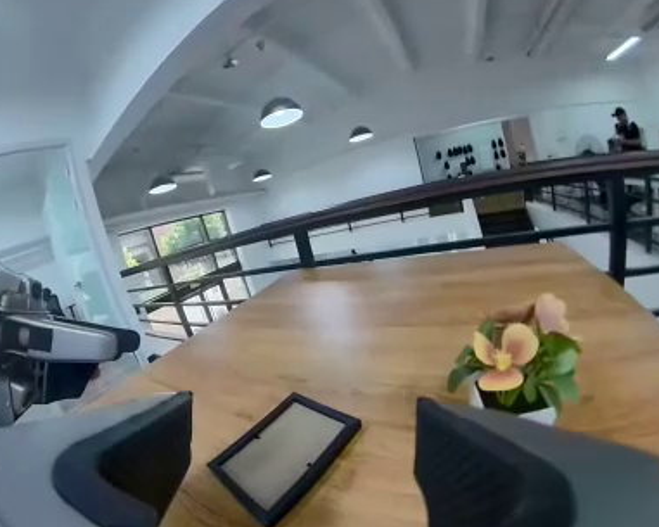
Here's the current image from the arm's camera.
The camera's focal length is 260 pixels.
The camera sees the surface at (196, 88) at a depth of 3.2 metres.
Depth comparison of the surface at (319, 146) and the surface at (414, 410): the farther is the surface at (319, 146).
The direct distance between the surface at (196, 88) and the surface at (83, 128) works out to 2.0 metres.
